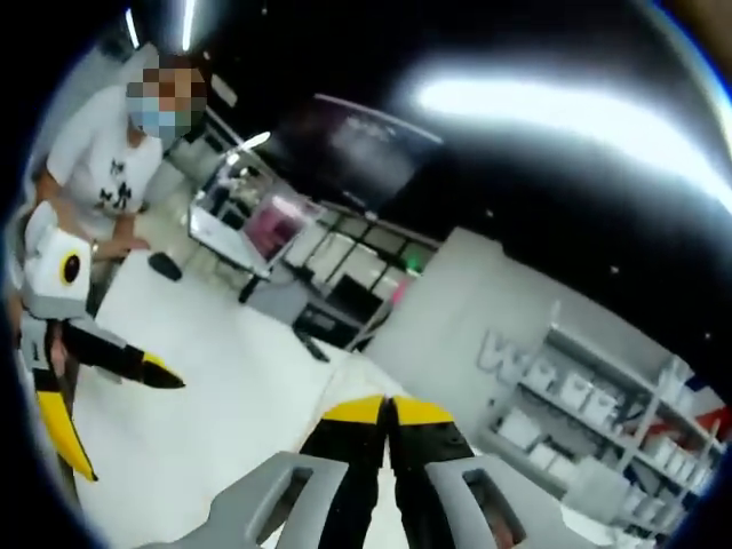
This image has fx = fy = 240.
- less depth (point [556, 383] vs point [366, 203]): Point [366, 203].
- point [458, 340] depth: 2.74 m.
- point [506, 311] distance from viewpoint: 2.66 m.
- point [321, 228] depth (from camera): 5.28 m.
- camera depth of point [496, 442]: 1.65 m.
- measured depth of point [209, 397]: 0.25 m.
